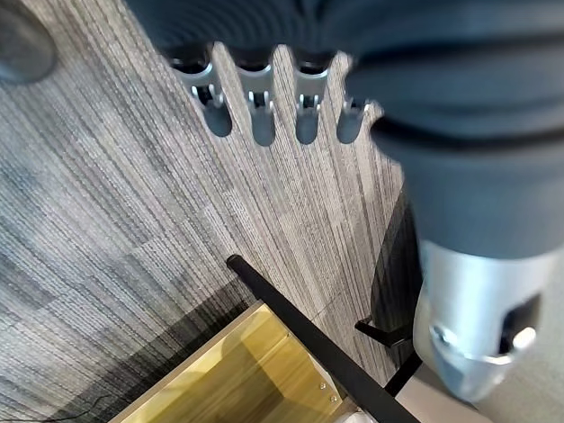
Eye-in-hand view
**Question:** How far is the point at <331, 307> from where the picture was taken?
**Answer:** 0.717 meters.

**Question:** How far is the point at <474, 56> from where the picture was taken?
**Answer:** 0.048 meters.

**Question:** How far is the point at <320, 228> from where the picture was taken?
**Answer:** 0.627 meters.

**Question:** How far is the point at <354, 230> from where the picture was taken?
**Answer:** 0.704 meters.

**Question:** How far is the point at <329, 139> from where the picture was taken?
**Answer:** 0.583 meters.

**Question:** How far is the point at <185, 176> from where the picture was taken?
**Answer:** 0.429 meters.

